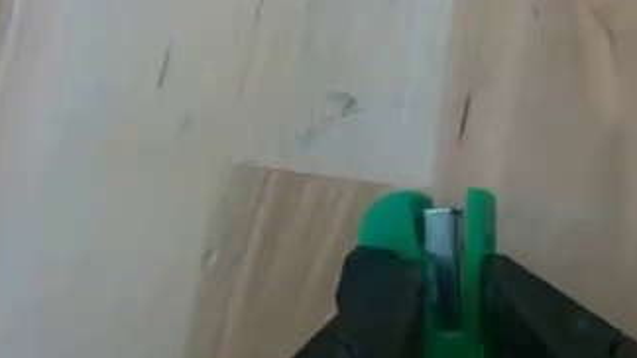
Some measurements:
| depth to point (329, 103) | 128mm |
| spatial distance point (164, 42) to point (329, 103) | 37mm |
| point (407, 101) camera range | 125mm |
